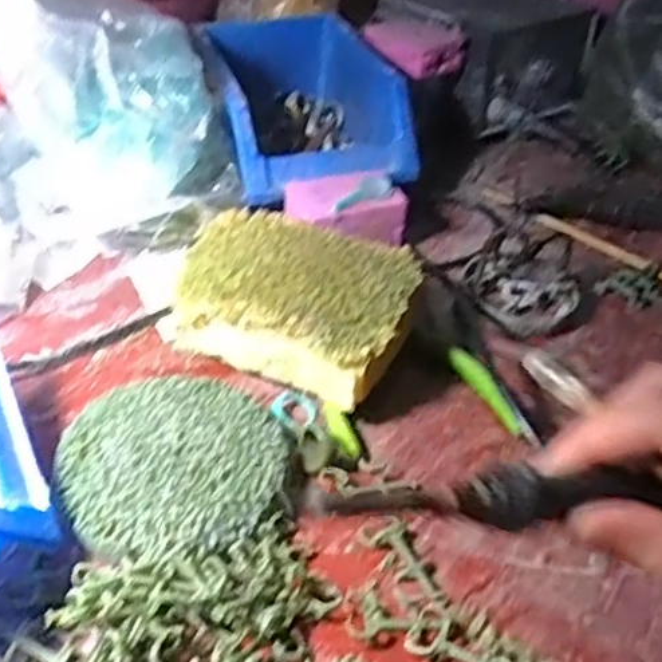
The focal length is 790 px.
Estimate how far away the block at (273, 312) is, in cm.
42.8
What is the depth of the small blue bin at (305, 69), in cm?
57.3
